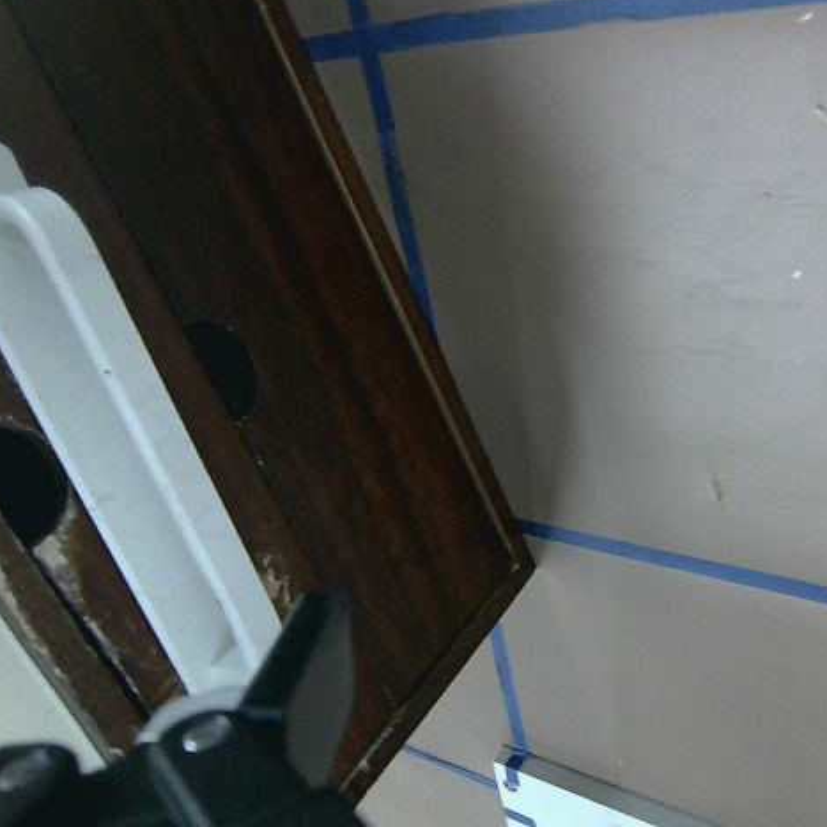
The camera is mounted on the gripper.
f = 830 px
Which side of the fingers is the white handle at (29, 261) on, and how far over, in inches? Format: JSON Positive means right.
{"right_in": -6.1}

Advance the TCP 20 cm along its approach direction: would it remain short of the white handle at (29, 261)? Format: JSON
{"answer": false}

